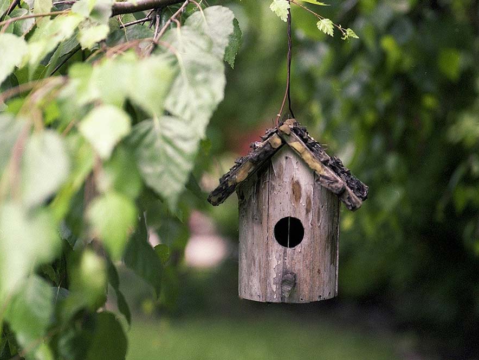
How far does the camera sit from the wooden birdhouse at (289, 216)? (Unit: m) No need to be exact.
Somewhere near 0.89 metres.
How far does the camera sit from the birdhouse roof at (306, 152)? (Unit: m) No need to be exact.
Somewhere near 0.87 metres.
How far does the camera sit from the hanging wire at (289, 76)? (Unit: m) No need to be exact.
Somewhere near 0.82 metres.
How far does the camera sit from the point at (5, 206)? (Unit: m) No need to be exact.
Somewhere near 0.51 metres.
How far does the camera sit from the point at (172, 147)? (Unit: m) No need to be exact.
Somewhere near 0.57 metres.
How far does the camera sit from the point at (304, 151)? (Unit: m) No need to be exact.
Somewhere near 0.87 metres.
